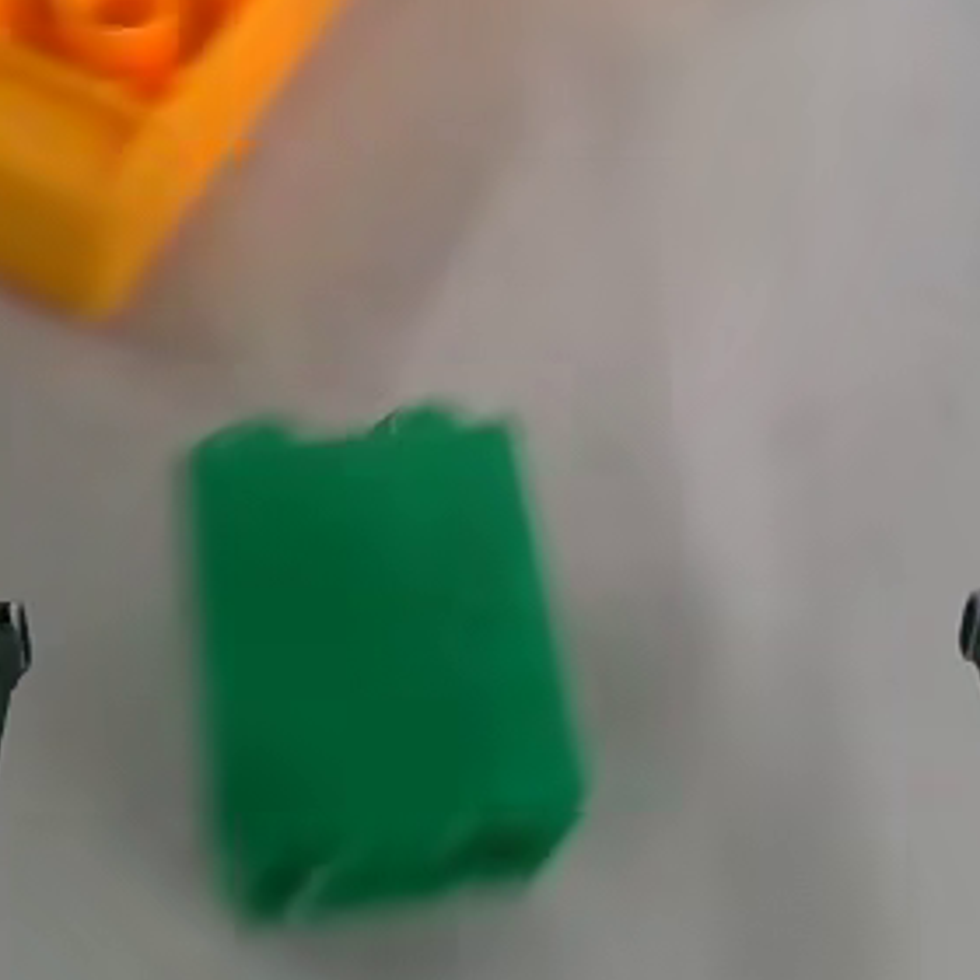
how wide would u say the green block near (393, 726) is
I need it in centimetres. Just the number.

3.1

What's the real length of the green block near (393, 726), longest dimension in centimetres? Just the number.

4.4

